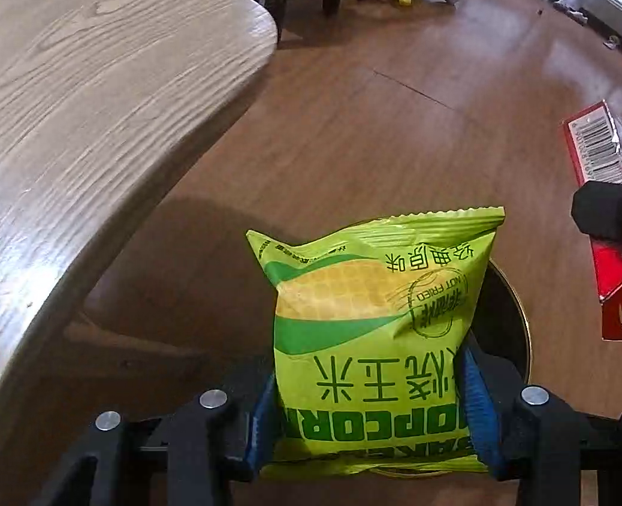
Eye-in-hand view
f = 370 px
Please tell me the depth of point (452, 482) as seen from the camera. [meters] 0.453 meters
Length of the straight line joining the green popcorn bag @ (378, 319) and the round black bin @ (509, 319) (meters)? 0.318 meters
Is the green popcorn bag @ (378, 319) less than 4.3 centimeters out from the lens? no
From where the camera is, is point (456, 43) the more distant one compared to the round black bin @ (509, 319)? yes
